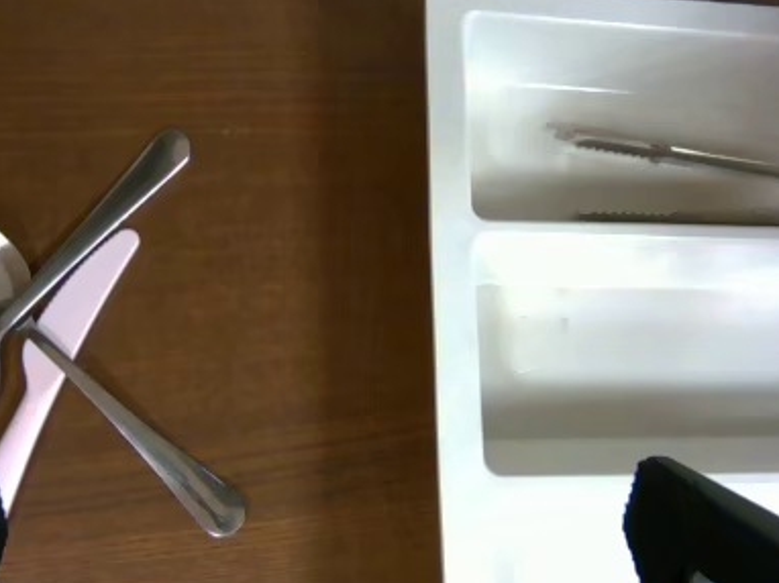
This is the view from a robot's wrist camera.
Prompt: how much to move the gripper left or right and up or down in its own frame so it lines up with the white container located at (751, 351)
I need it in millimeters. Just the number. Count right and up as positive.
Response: [214, -111]

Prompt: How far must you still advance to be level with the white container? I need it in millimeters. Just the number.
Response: 203

